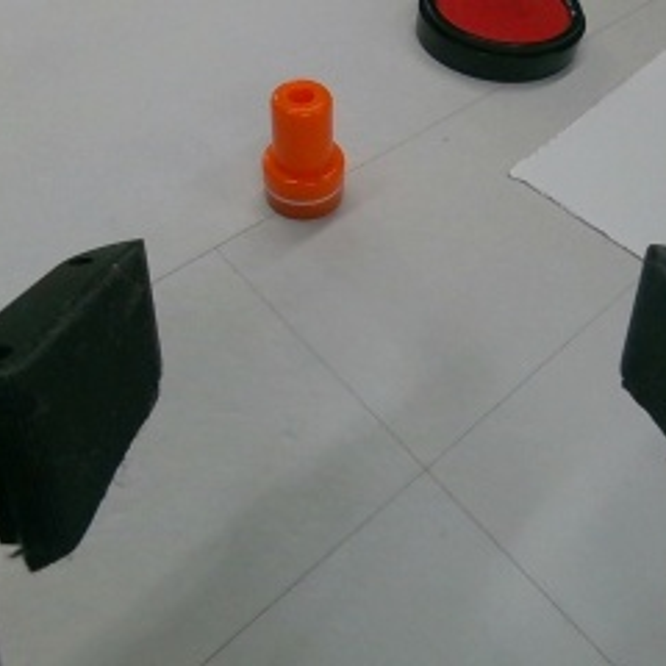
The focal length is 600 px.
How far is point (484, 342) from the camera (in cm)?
16.9
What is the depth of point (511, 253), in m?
0.188
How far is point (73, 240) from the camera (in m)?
0.183
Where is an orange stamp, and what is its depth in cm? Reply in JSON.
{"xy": [303, 151], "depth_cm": 17.6}
